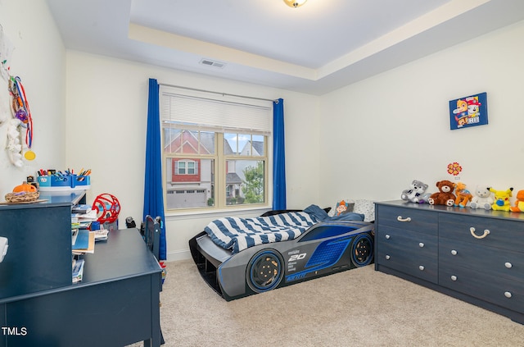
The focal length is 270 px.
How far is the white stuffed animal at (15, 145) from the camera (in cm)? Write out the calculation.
Edge pixels: (13, 118), (15, 166)
True span ≈ 23.4 cm
Span in pixels = √((15 - 13)² + (166 - 118)²) = 48 px
Distance from the camera = focal length × true span / span in pixels = 270 × 23.4 / 48 = 131.6 cm
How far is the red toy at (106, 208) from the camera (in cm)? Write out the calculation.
Edge pixels: (103, 193), (103, 224)
True span ≈ 29.7 cm
Span in pixels = 224 - 193 = 31 px
Distance from the camera = focal length × true span / span in pixels = 270 × 29.7 / 31 = 258.7 cm
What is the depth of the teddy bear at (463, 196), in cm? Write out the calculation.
Edge pixels: (461, 182), (461, 207)
True span ≈ 25.4 cm
Span in pixels = 207 - 182 = 25 px
Distance from the camera = focal length × true span / span in pixels = 270 × 25.4 / 25 = 274.3 cm
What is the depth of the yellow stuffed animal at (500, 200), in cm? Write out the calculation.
Edge pixels: (487, 189), (513, 189)
True span ≈ 22.6 cm
Span in pixels = 513 - 487 = 26 px
Distance from the camera = focal length × true span / span in pixels = 270 × 22.6 / 26 = 234.7 cm
